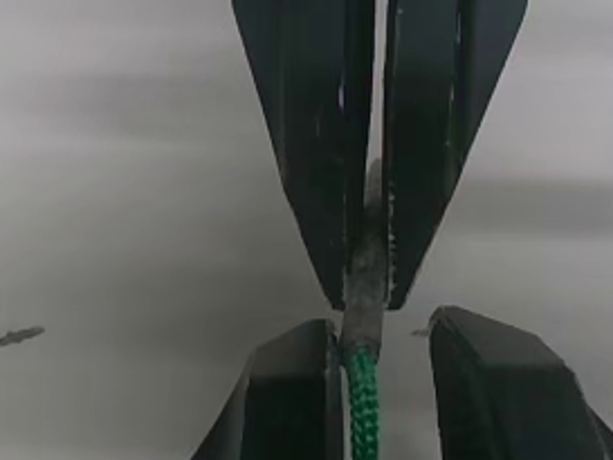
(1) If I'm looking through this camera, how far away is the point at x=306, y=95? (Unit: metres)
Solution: Around 0.098m.
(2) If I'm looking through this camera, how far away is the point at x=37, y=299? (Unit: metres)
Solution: Around 0.135m.
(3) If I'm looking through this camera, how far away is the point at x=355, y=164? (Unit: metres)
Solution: Around 0.098m.
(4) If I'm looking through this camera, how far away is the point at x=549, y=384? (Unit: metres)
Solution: Around 0.076m.
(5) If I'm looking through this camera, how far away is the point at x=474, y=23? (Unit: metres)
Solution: Around 0.096m.
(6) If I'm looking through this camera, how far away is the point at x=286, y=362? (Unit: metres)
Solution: Around 0.081m.
